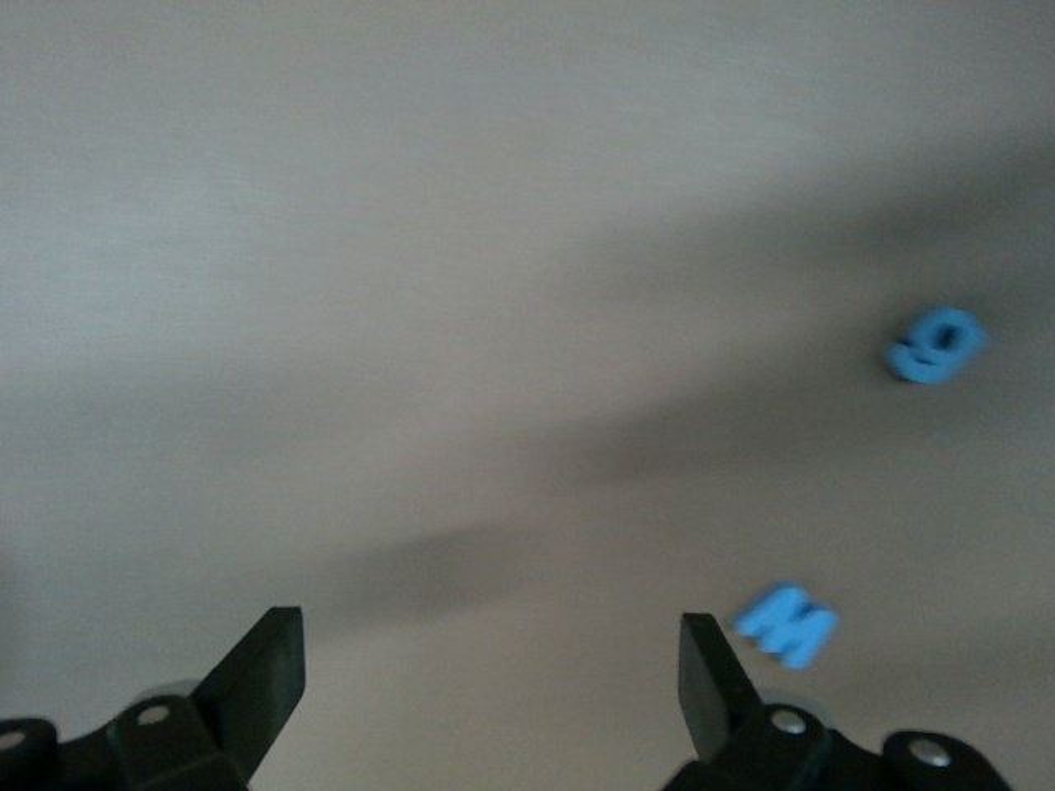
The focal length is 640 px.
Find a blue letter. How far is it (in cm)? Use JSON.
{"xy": [947, 336], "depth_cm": 25.7}
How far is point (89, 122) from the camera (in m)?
0.224
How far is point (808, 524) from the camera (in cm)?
27.9
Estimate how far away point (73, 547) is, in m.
0.262
